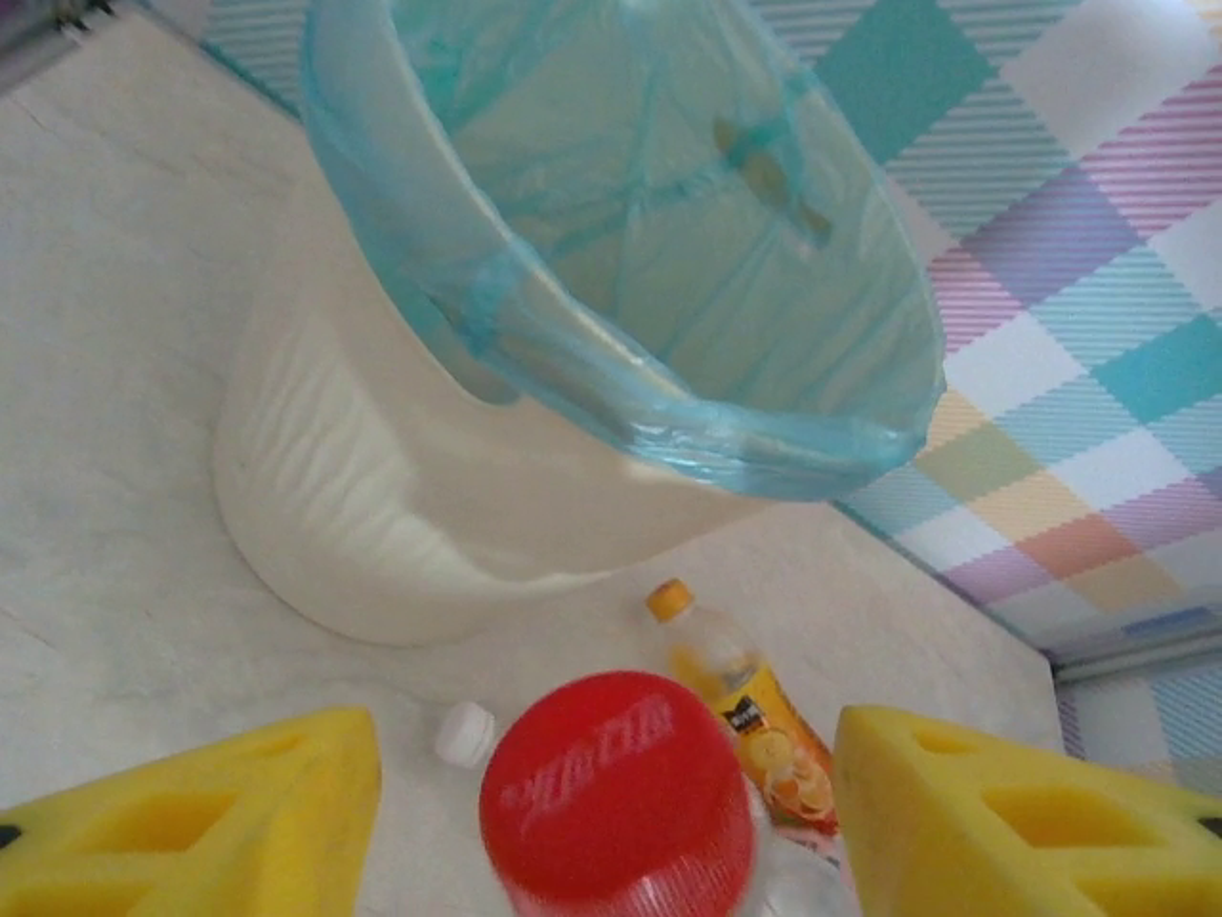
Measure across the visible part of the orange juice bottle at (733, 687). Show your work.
Physical size ~ 20.4 cm
Edge pixels: (661, 585), (835, 831)
Size in pixels = sqrt((835 - 661)**2 + (831 - 585)**2) = 301 px
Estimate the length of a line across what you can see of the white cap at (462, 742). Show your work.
Physical size ~ 3.1 cm
Edge pixels: (452, 763), (480, 707)
Size in pixels = sqrt((480 - 452)**2 + (763 - 707)**2) = 63 px
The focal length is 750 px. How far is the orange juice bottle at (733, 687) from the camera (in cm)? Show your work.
Depth = focal length * physical size / size in pixels = 750 * 20.4 / 301 = 50.8 cm
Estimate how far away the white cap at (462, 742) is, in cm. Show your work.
Depth = focal length * physical size / size in pixels = 750 * 3.1 / 63 = 36.9 cm
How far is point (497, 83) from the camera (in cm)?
35.5
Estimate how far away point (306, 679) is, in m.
0.397
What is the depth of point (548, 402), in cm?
19.5
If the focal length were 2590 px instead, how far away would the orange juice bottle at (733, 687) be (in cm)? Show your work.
Depth = focal length * physical size / size in pixels = 2590 * 20.4 / 301 = 175.5 cm
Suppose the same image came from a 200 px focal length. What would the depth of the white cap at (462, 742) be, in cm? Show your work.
Depth = focal length * physical size / size in pixels = 200 * 3.1 / 63 = 9.8 cm
